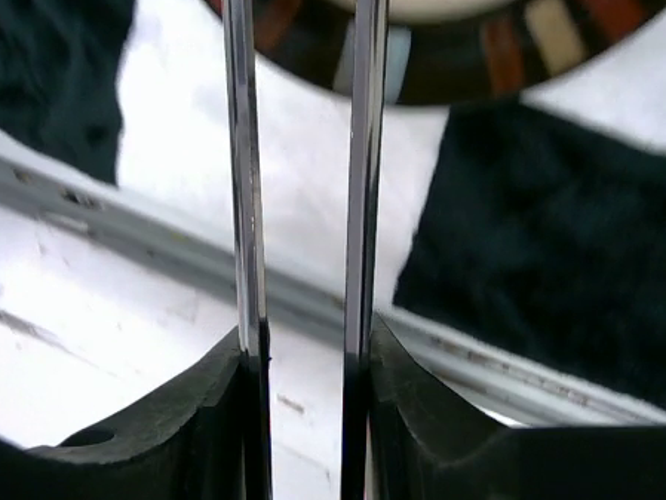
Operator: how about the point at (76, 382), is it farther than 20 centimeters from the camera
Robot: yes
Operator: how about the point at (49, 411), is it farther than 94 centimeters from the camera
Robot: no
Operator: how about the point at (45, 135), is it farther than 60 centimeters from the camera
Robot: no
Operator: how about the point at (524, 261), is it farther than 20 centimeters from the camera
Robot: yes
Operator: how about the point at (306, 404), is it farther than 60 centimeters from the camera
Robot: no
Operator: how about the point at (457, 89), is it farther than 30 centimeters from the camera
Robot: no
